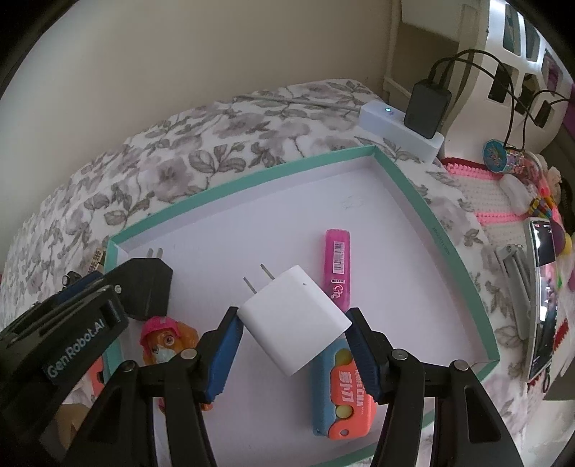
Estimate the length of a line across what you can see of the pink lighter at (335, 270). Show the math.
Actual size ≈ 1.9 cm
Edges: (324, 270), (349, 270)
Size in the image = 349 − 324 = 25 px
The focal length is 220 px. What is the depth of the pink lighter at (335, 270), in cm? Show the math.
Depth = focal length × actual size ÷ size in the image = 220 × 1.9 ÷ 25 = 16.7 cm
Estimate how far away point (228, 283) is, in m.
0.171
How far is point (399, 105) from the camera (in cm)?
35.8
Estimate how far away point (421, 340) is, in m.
0.139
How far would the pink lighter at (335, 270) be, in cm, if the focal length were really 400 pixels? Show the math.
Depth = focal length × actual size ÷ size in the image = 400 × 1.9 ÷ 25 = 30.4 cm
